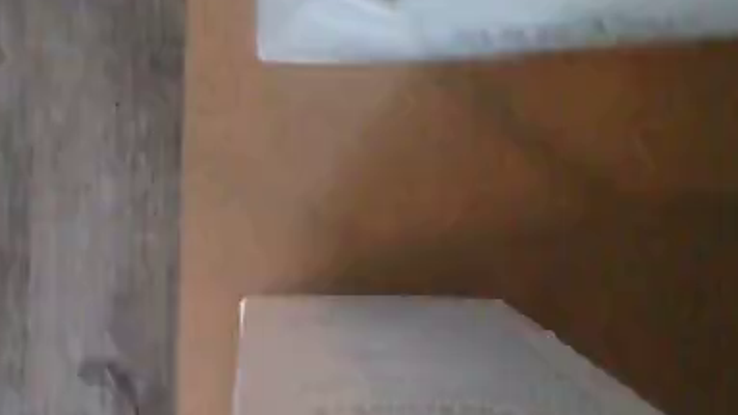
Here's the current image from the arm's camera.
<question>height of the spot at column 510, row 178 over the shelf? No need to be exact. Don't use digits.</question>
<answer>Zero millimetres</answer>
